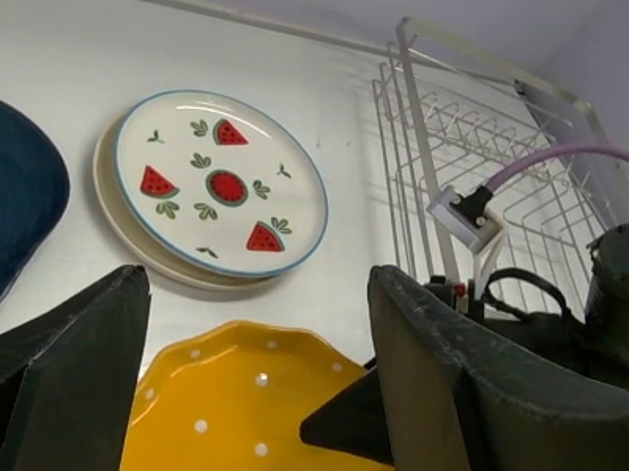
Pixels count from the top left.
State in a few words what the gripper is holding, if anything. Nothing; it's not holding anything
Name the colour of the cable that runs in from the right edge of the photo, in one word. Purple
between pixel (341,90) and pixel (573,355) which is further from camera pixel (341,90)
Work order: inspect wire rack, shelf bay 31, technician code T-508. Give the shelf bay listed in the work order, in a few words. Shelf bay 31
i need the depth for the dish rack at (481,153)
Measure in m. Just the number. 0.833
I want the one farther from the camera, pixel (379,76) or the watermelon plate at (221,185). pixel (379,76)
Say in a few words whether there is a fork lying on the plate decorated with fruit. No, there's no fork on it
